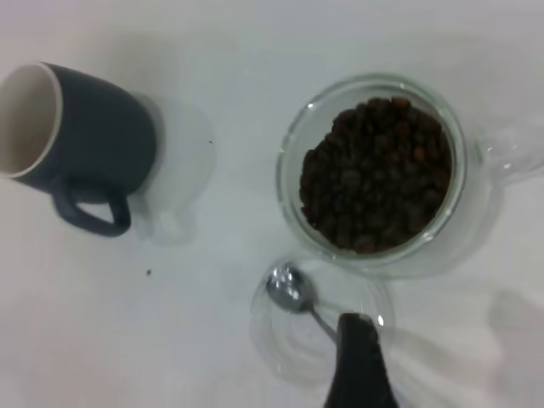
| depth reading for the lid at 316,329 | 0.316 meters |
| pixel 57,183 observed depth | 0.331 meters |
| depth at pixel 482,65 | 0.284 meters |
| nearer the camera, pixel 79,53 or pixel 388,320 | Pixel 388,320 |
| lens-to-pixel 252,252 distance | 0.342 meters |
